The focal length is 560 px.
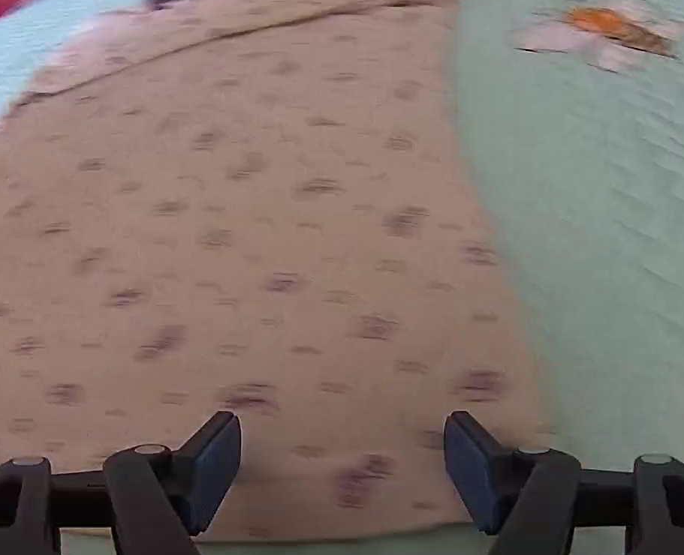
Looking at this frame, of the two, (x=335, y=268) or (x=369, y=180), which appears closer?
(x=335, y=268)

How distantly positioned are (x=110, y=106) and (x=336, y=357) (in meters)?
0.307

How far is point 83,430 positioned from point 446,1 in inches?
15.05

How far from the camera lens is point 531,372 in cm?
16.8

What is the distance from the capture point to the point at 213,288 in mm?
222

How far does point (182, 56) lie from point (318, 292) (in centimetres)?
31.1

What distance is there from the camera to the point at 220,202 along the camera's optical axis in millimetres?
264

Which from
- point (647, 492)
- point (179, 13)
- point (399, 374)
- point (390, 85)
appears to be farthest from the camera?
point (179, 13)

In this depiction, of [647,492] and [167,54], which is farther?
[167,54]

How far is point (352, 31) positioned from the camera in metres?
0.377

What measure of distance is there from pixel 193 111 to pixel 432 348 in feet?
0.793

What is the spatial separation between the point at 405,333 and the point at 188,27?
1.340 ft

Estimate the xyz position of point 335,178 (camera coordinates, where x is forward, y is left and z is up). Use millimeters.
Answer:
(256, 3, 46)

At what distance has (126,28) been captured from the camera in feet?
1.716

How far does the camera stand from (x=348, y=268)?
8.45 inches

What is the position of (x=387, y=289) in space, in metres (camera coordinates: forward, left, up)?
(0.203, -0.017, -0.004)

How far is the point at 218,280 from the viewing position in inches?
8.86

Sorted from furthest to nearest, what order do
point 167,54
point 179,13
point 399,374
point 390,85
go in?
point 179,13 → point 167,54 → point 390,85 → point 399,374

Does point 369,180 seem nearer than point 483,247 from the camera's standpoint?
No

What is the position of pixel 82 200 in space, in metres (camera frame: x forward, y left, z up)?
(0.298, 0.150, 0.045)

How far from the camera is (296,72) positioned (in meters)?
0.346

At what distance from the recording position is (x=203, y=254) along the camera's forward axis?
23.9cm

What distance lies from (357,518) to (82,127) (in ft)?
1.144
